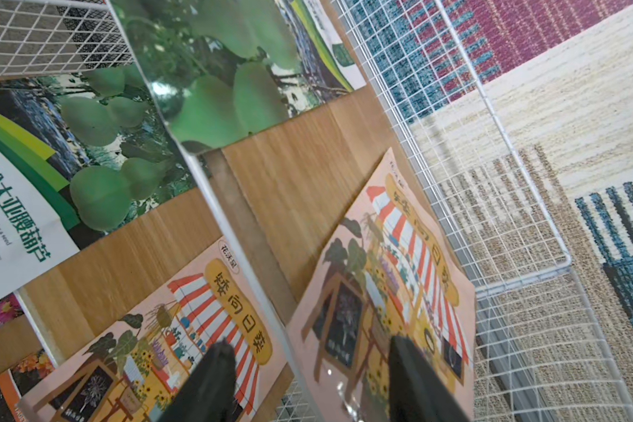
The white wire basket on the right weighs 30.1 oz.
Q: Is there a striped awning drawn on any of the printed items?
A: Yes, there's a red and white striped awning on the pink ones.
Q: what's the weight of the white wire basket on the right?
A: 30.1 oz
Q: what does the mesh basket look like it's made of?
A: White-coated metal wire
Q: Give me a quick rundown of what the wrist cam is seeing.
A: Flat printed items, some pink with a striped awning drawing and some with green leaf pictures, are sitting around white wire mesh baskets on a wood-grain surface. A woven, multicolored textile is at the upper right, and two dark gripper fingertips show at the bottom edge.
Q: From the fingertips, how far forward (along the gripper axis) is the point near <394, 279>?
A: ~0.068 metres
